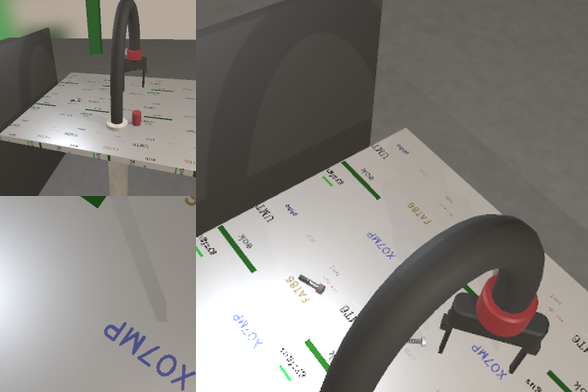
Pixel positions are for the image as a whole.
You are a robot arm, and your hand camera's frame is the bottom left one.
What is the true 3D distance from pixel (10, 329) to pixel (76, 231)? Roughly is fine.

8 centimetres.

Need depth of pixel (184, 252) from the camera. Roughly is fine.

20 centimetres.

From this vantage point, how far off is pixel (85, 369)? Roughly is fine.

21 centimetres.

what depth is pixel (30, 379) at
Roughly is fine.

21 centimetres.

Can you tell how far pixel (28, 235) is from the camera? Roughly is fine.

21 centimetres.

Pixel (133, 273) is how far from the camera? Roughly is fine.

21 centimetres.

Checking: how far is pixel (76, 231) from my camera right now? Roughly is fine.

21 centimetres.

Is pixel (10, 329) less than 11 centimetres out from the lens? Write 1 for yes and 0 for no.

0

